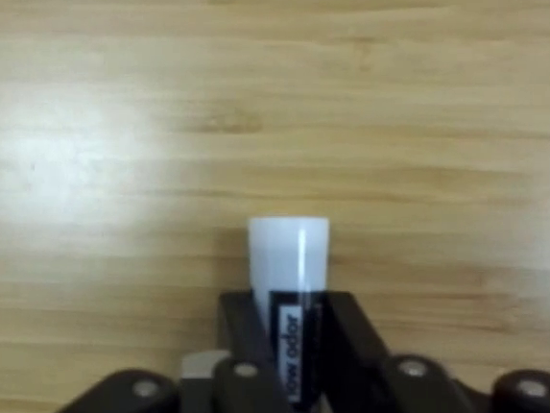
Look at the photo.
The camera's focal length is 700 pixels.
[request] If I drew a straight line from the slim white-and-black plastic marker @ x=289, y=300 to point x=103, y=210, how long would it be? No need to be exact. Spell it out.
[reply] Five centimetres
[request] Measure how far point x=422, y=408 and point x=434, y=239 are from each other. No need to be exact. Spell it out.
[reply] Seven centimetres
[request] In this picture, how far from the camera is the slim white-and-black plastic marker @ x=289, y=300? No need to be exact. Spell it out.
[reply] Sixteen centimetres
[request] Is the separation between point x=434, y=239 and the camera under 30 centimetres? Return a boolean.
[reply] True
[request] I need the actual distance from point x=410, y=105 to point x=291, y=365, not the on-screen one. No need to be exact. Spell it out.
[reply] Seven centimetres
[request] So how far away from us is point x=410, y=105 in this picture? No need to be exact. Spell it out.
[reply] Eighteen centimetres
